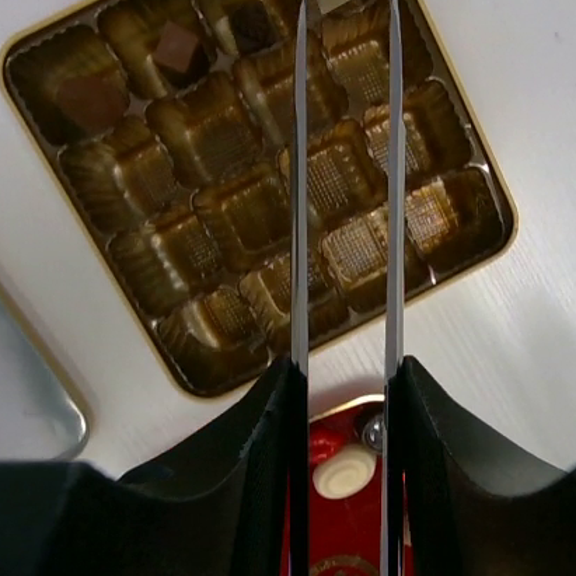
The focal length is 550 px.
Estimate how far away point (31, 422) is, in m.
0.304
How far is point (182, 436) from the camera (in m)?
0.315
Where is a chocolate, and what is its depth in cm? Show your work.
Position in the image: (91, 101)
Edges: (74, 121), (105, 82)
Size in pixels = sqrt((105 - 74)**2 + (121 - 82)**2) = 50 px
True size ~ 2.4 cm
Distance from the camera = focal length * true size / size in pixels = 550 * 2.4 / 50 = 26.4 cm
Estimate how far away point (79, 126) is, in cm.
25.4
